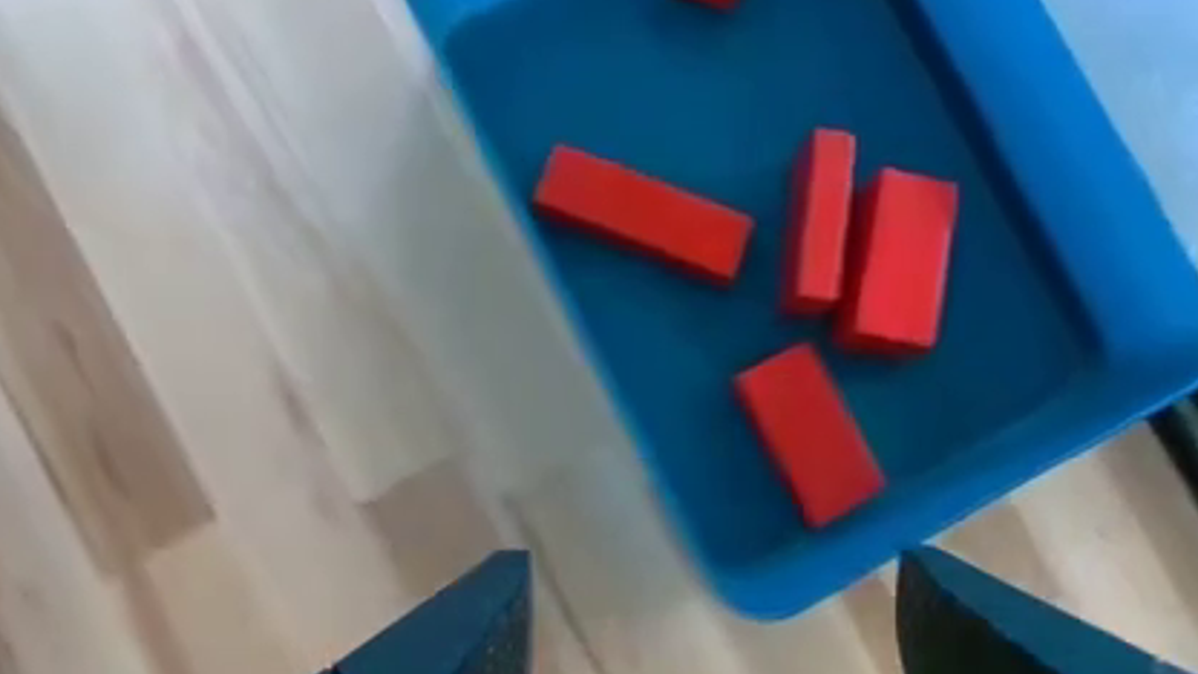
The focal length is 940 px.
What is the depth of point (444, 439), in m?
0.335
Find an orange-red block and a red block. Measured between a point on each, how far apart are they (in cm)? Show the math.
Orange-red block: pixel (885, 318), depth ≈ 32.7 cm
Red block: pixel (807, 427), depth ≈ 33.1 cm
Gap across the image ≈ 4.7 cm
Depth gap = 33.1 − 32.7 = 0.4 cm
Straight-line distance = √(gap across the image² + depth gap²) = √(4.7² + 0.4²) = 4.7 cm
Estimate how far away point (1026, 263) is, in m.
0.363
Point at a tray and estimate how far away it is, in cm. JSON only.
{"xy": [885, 38], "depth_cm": 36.9}
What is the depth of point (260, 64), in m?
0.344
